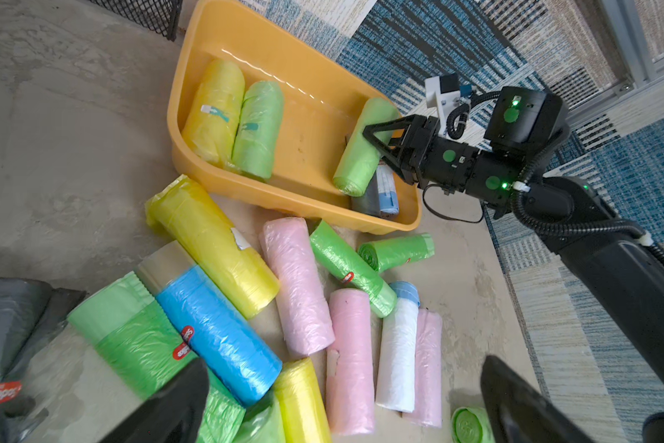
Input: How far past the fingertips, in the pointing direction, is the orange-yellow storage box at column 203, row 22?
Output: 32.3 centimeters.
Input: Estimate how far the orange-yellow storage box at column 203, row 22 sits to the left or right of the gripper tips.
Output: 16.8 centimeters left.
